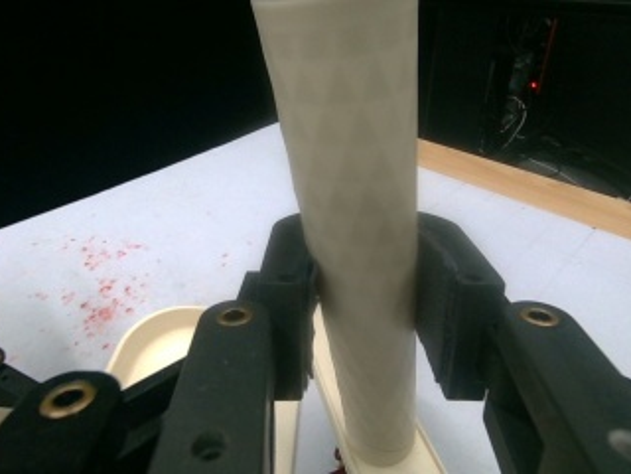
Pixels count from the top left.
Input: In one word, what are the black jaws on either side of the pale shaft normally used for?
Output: Gripping
Input: If you measured from the camera, would the surface at (x=46, y=269) or the surface at (x=482, y=42) be closer?
Output: surface at (x=46, y=269)
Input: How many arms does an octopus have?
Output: An octopus has eight arms.
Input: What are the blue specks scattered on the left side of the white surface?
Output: The specks on the white surface are red, not blue, and they look like small crumbs or flakes.
Input: What's the range from the camera to the point at (x=160, y=346)? In inches, please. Roughly is fine. Leave out the unit.
Output: 10
Input: Can you tell how far the point at (x=357, y=198) is from the camera? In inches, please. Roughly is fine. Leave out the unit.
Output: 3
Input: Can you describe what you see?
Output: My black gripper jaws are around a pale shaft with a triangle pattern, above a white surface with a cream-coloured object and scattered red specks on it.
